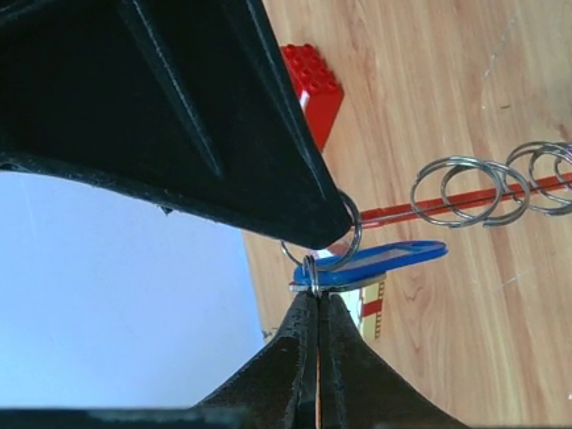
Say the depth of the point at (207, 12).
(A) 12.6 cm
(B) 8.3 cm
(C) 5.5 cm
A

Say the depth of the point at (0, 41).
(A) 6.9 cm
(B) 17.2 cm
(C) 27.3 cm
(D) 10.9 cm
D

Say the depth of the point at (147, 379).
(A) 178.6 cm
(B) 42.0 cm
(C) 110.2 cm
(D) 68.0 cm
D

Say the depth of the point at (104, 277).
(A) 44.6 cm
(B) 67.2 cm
B

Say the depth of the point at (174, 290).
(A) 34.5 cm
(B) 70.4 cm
B

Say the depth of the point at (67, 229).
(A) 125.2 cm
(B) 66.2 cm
B

